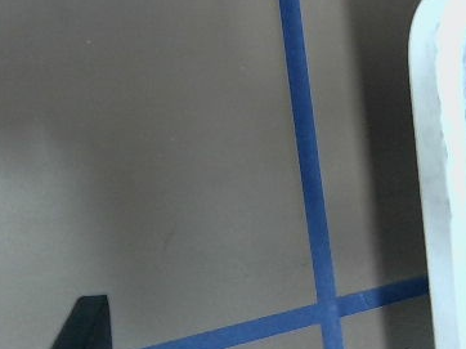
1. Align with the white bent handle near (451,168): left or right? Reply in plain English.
Relative to the end effector, the white bent handle near (451,168) falls on the right.
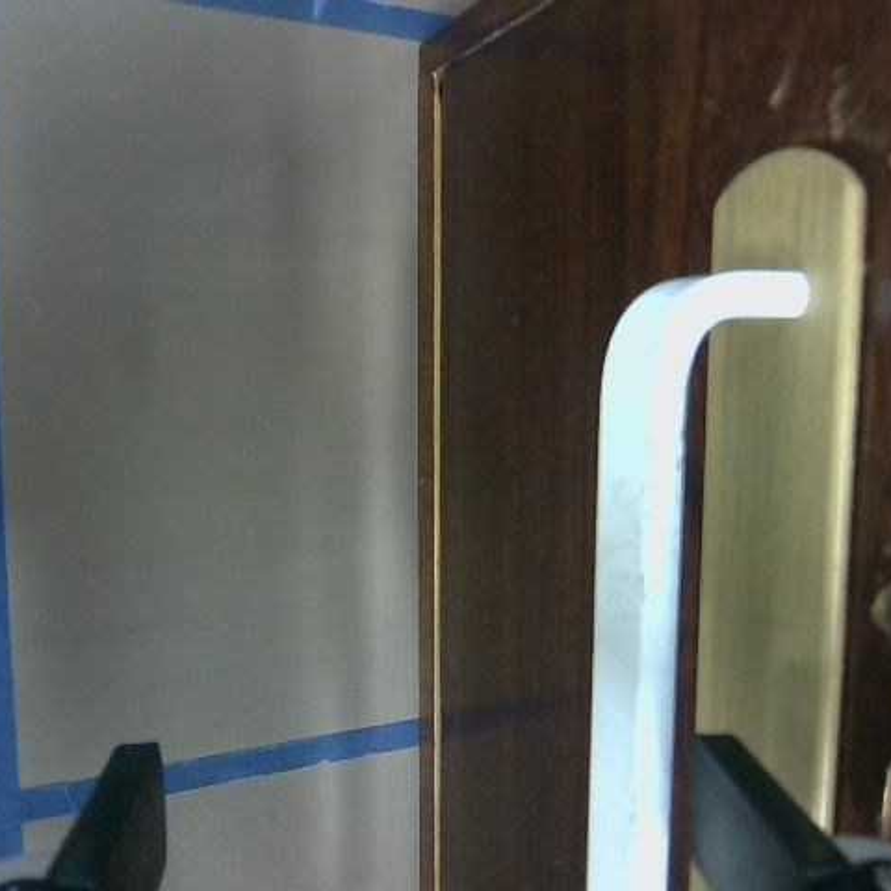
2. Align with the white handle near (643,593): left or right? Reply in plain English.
Relative to the end effector, the white handle near (643,593) falls on the right.
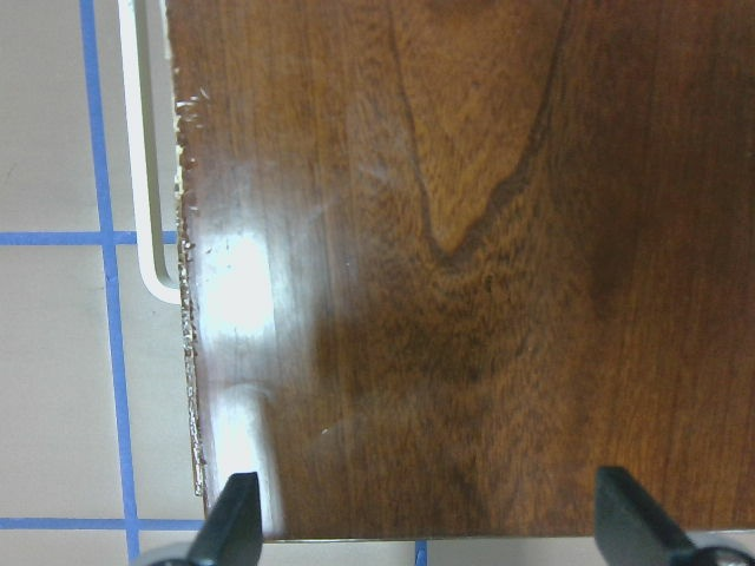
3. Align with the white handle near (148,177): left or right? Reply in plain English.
Relative to the end effector, the white handle near (148,177) falls on the left.
